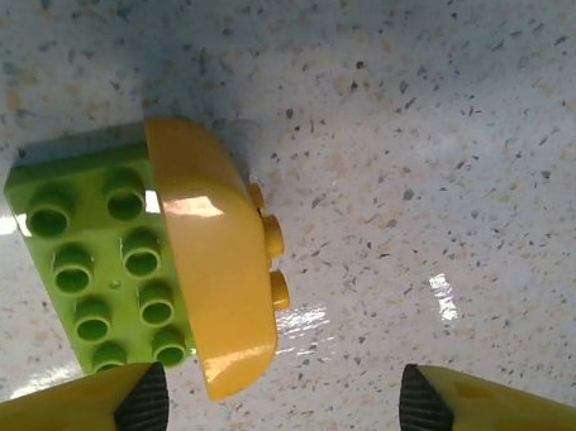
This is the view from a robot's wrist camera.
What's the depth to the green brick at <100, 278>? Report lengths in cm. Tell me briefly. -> Seen from the camera, the green brick at <100, 278> lies at a depth of 11.8 cm.
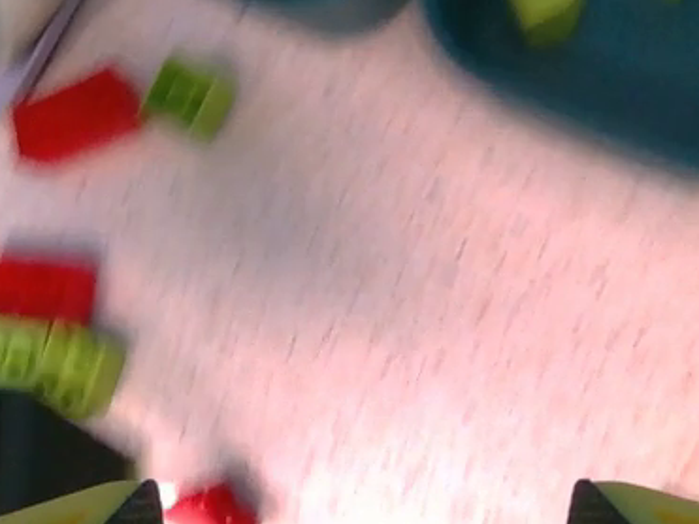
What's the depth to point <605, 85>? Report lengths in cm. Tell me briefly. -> Seen from the camera, point <605, 85> lies at a depth of 30.7 cm.
